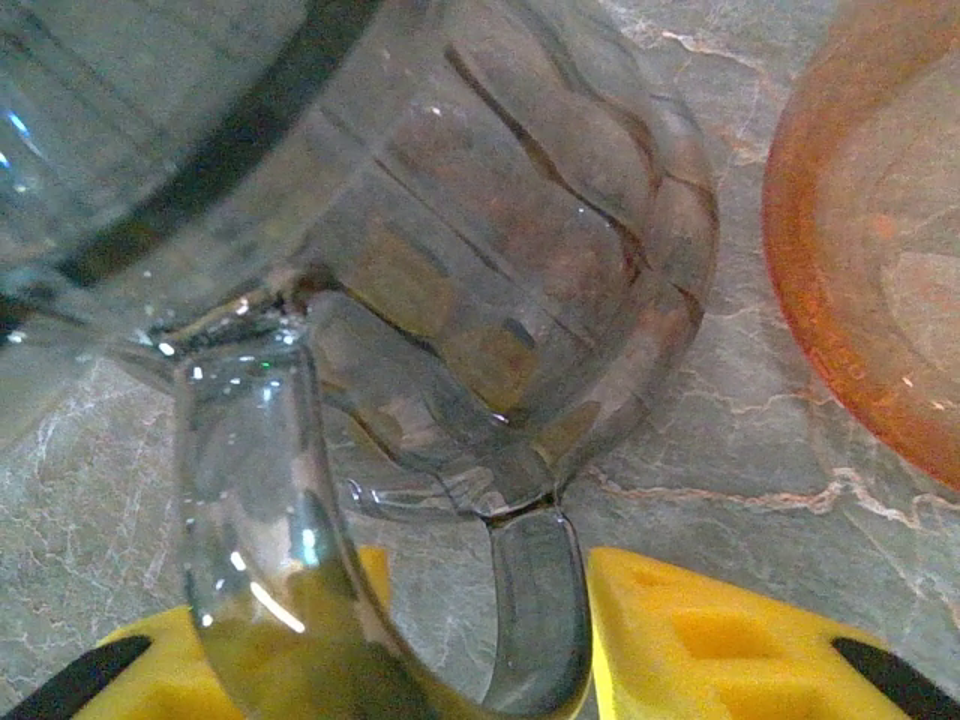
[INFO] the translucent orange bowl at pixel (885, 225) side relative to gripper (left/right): right
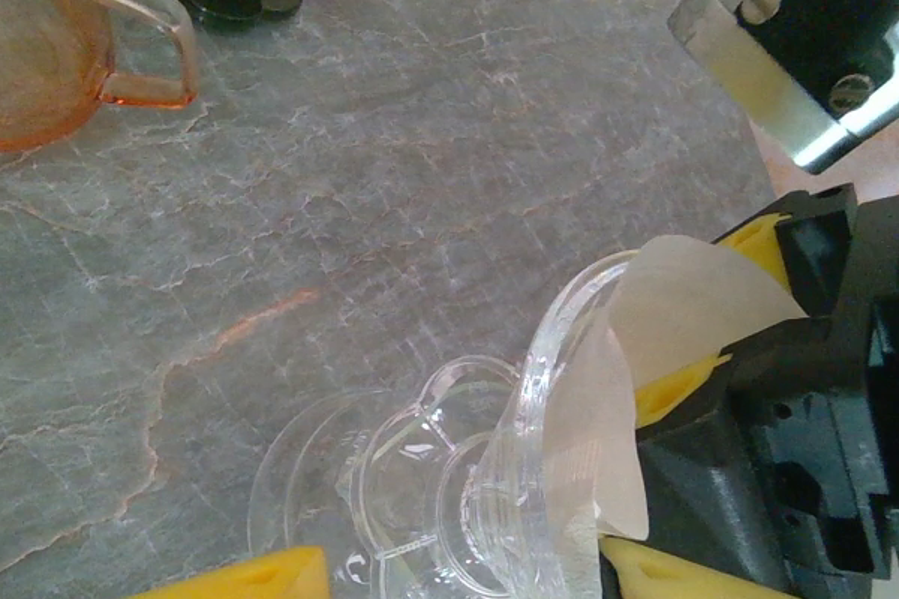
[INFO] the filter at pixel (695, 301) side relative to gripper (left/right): right
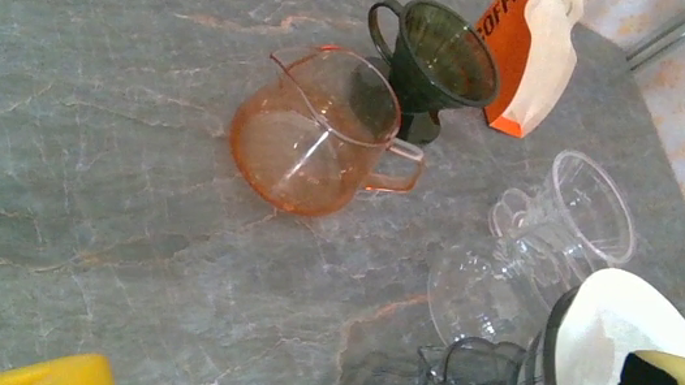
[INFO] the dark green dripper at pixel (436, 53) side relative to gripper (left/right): right
